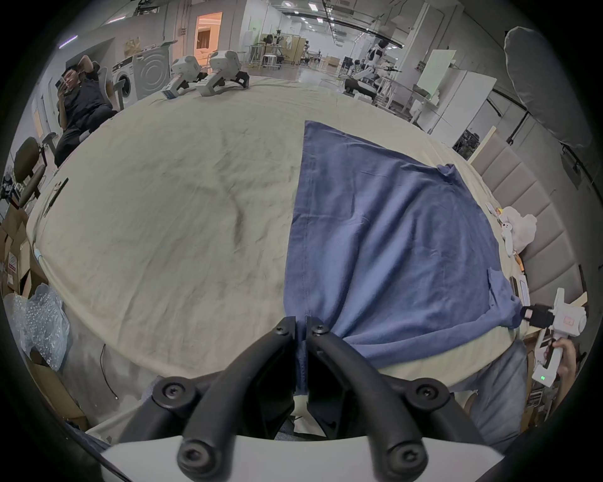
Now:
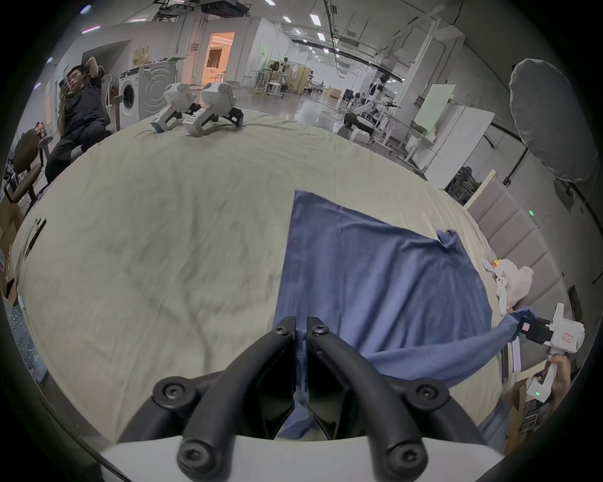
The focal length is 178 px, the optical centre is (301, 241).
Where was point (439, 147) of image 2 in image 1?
[443, 110]
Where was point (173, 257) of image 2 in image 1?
[208, 159]
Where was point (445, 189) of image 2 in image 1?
[449, 147]
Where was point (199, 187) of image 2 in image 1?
[223, 122]
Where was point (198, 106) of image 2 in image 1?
[205, 74]
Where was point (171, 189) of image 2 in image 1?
[197, 125]
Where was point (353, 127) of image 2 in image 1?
[355, 92]
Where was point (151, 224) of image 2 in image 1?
[185, 145]
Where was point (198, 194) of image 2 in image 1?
[223, 125]
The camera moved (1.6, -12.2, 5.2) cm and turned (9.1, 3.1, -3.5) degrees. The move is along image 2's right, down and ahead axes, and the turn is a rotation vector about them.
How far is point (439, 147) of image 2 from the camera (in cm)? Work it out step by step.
Match in image 1: (443, 110)
Lens distortion: too large to triangulate
Estimated depth ≈ 236.6 cm
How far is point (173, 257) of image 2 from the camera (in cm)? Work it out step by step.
Match in image 1: (208, 159)
Lens distortion: too large to triangulate
Estimated depth ≈ 19.7 cm
